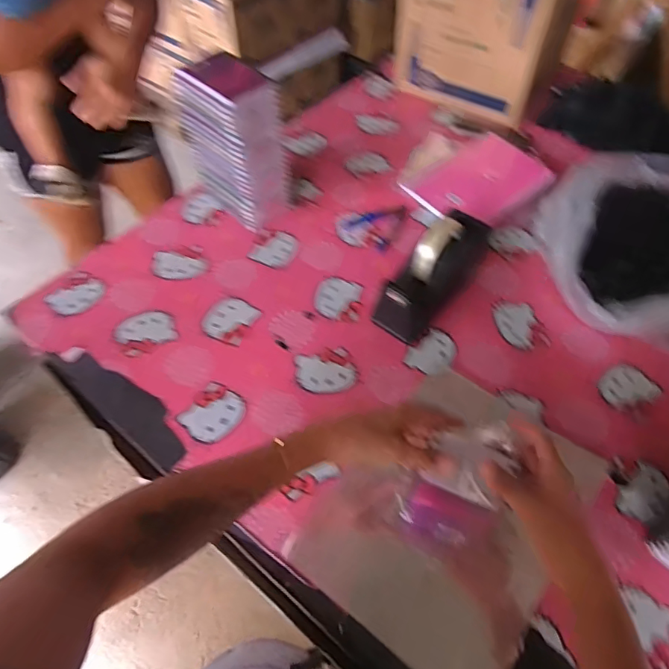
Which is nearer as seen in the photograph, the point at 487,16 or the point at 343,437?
the point at 343,437

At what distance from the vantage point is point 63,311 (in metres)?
0.769

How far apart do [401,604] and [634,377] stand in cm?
44.3

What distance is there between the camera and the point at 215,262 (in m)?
0.811

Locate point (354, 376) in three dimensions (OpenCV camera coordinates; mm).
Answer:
(29, 60, 697)

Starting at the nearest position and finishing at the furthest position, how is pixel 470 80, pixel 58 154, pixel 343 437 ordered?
pixel 343 437 → pixel 470 80 → pixel 58 154

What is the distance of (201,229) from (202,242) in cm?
3.1

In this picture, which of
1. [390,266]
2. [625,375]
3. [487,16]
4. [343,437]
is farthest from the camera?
[487,16]

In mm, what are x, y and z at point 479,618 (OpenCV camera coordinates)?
(166, 324, 545)

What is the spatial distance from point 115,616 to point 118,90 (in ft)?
3.966

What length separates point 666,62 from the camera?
1.845 meters

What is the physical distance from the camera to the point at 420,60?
3.440 ft

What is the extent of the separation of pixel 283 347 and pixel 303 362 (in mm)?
43

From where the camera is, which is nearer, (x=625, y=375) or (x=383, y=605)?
(x=383, y=605)

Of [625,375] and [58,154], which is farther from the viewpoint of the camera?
[58,154]

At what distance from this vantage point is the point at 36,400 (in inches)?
70.37

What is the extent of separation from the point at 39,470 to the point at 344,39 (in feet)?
7.546

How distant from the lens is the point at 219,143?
76.7 centimetres

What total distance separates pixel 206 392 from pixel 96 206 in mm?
887

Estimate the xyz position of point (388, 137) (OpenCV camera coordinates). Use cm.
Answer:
(11.2, -40.7, 102.9)

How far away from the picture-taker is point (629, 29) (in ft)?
7.363

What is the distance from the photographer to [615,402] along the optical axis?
66.2cm

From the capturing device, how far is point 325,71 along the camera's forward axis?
7.965ft
